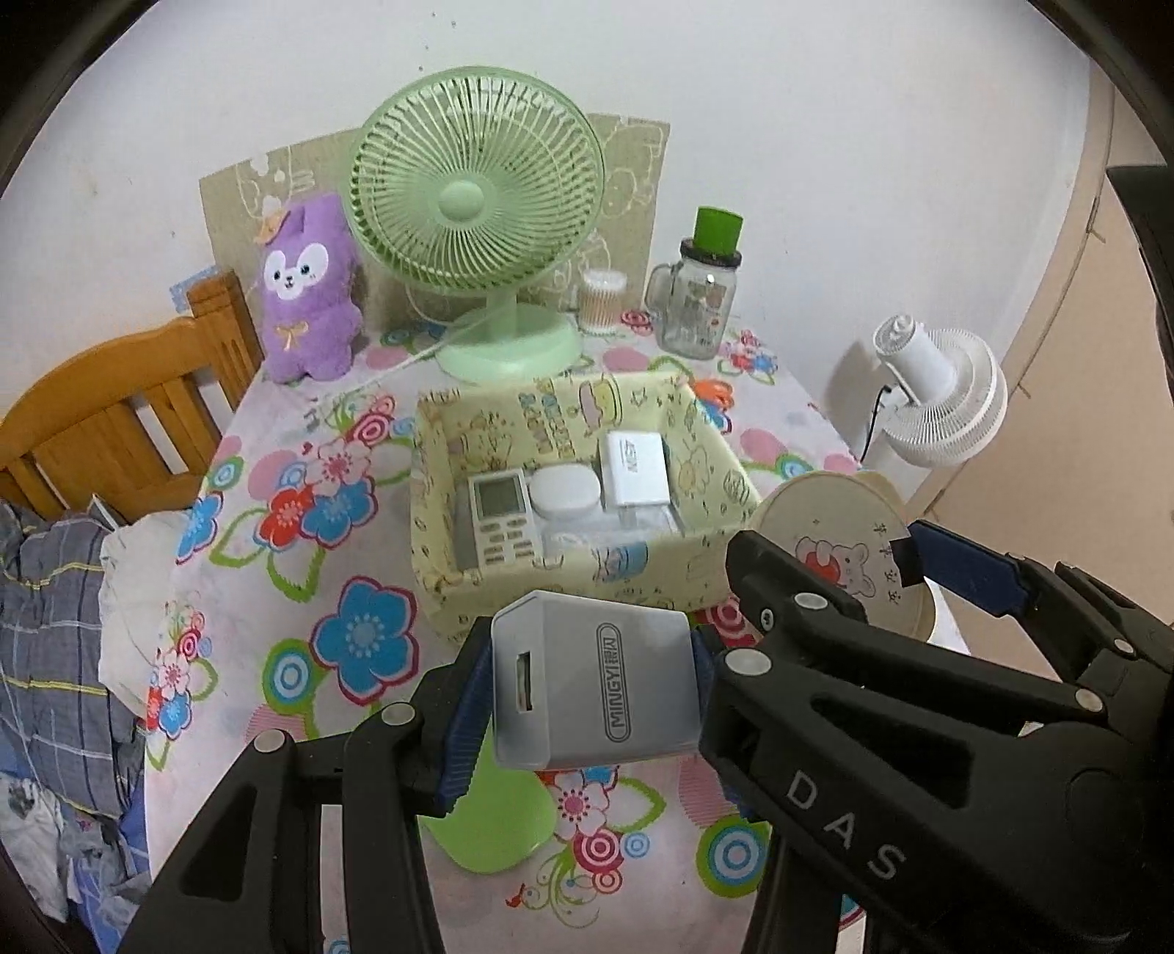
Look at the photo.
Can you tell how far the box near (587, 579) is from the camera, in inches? 9
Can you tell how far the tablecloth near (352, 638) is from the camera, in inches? 11
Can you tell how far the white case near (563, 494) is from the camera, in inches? 13
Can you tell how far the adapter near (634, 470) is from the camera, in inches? 13
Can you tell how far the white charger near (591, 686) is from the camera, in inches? 3
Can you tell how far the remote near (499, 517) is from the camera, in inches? 13
